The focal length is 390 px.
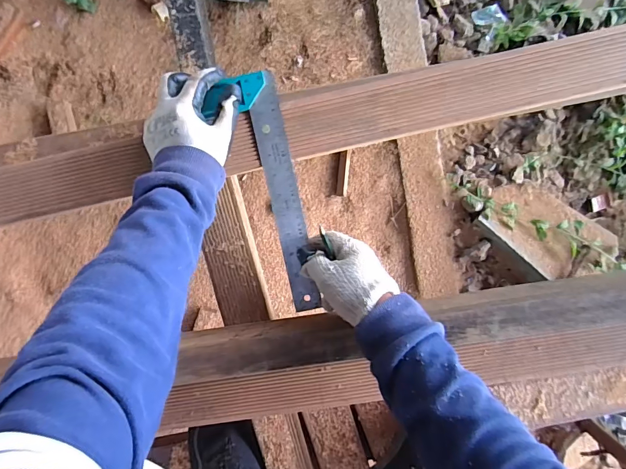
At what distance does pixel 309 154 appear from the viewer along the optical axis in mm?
489

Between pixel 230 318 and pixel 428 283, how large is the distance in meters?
1.11

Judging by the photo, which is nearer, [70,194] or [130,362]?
[130,362]

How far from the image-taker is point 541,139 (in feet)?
5.05

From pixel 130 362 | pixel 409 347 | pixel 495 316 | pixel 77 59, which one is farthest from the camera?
pixel 77 59

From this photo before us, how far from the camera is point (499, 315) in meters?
0.48

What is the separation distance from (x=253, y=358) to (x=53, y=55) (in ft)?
4.97

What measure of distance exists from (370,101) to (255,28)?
1153 mm

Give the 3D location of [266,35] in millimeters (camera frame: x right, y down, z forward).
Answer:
(-173, -735, 1429)

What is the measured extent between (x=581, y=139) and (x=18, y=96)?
7.310 ft

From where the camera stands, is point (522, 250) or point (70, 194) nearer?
point (70, 194)

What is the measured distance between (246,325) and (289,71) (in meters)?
1.17

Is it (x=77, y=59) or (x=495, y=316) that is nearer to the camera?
(x=495, y=316)

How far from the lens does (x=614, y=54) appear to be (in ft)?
1.57

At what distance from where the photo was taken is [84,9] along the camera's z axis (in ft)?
4.54

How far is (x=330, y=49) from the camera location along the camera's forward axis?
4.754ft

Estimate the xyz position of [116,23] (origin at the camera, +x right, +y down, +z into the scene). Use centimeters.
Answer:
(-71.3, -76.6, 140.2)

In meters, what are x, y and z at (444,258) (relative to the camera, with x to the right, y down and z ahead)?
(0.506, 0.093, 1.488)

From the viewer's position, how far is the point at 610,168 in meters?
1.59

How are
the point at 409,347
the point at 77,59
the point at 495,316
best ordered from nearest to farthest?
the point at 409,347, the point at 495,316, the point at 77,59

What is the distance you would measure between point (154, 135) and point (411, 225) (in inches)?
46.88

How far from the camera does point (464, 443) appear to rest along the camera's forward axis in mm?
338

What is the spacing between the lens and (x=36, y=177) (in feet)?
1.59
